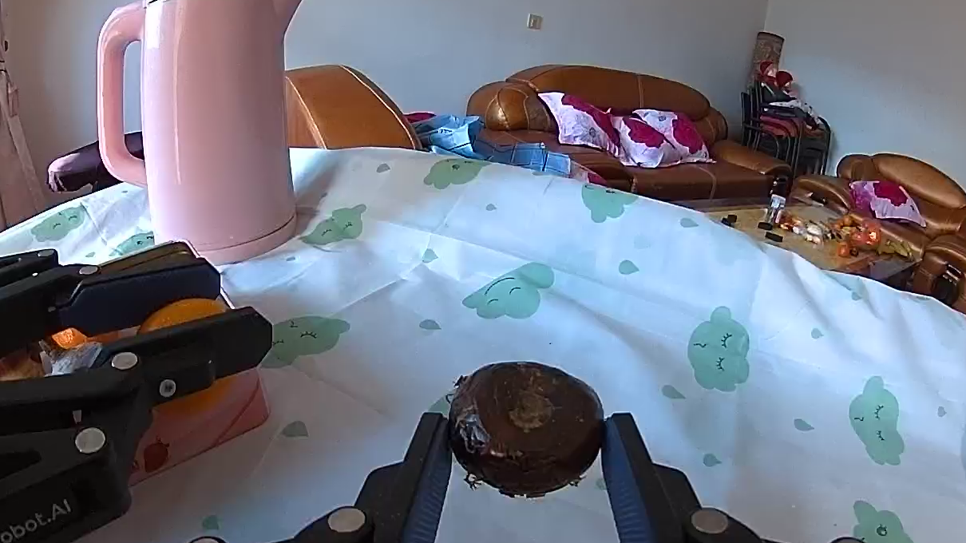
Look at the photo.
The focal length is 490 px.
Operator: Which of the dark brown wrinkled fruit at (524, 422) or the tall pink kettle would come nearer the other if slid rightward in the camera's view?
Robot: the tall pink kettle
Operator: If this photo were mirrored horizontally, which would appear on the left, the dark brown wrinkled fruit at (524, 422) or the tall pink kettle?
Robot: the dark brown wrinkled fruit
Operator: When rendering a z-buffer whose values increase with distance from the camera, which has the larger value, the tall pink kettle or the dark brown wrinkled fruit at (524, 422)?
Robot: the tall pink kettle
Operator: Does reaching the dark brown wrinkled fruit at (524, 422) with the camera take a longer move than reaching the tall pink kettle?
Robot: no
